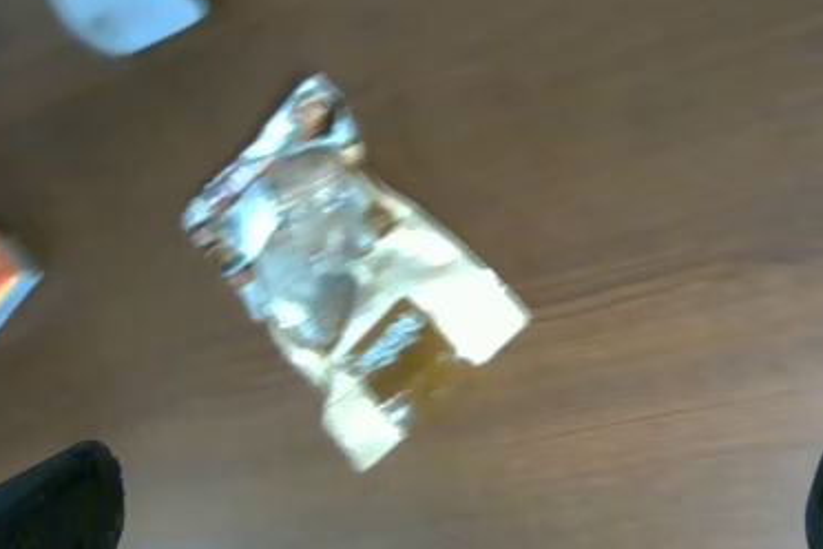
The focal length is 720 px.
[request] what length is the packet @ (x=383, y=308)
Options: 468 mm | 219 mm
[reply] 219 mm
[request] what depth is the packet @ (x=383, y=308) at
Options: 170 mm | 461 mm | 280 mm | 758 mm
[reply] 461 mm
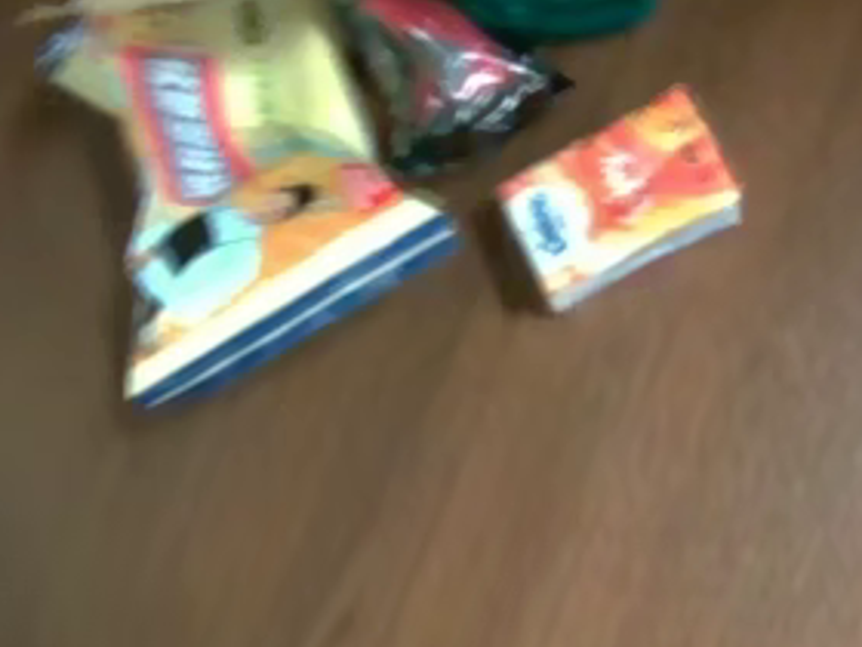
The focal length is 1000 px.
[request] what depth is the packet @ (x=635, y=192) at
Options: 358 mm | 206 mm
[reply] 358 mm
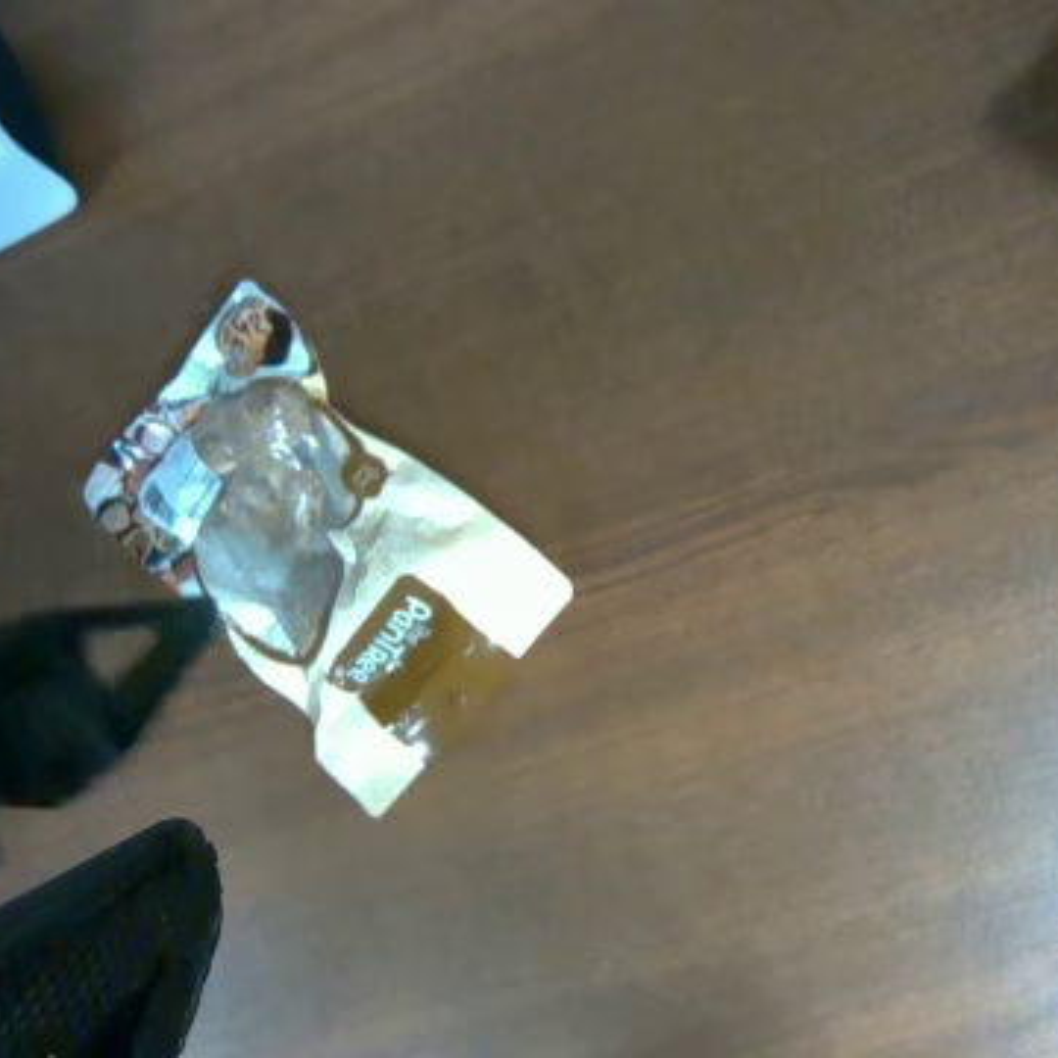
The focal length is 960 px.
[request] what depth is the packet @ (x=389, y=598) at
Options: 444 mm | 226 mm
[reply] 444 mm
